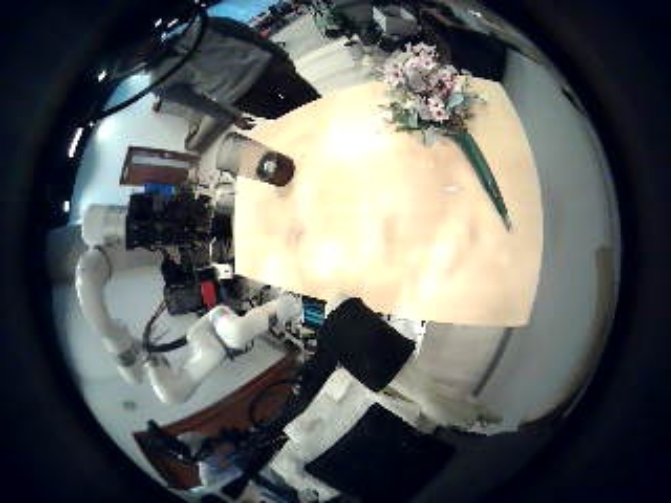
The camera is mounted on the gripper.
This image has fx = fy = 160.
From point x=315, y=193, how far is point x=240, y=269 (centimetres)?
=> About 58.5cm.
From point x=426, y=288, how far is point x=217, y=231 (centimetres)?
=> About 253.6cm.
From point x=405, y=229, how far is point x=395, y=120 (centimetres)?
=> About 30.9cm.
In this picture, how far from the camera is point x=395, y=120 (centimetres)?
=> About 34.4cm.
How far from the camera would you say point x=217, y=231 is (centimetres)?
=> About 200.5cm.
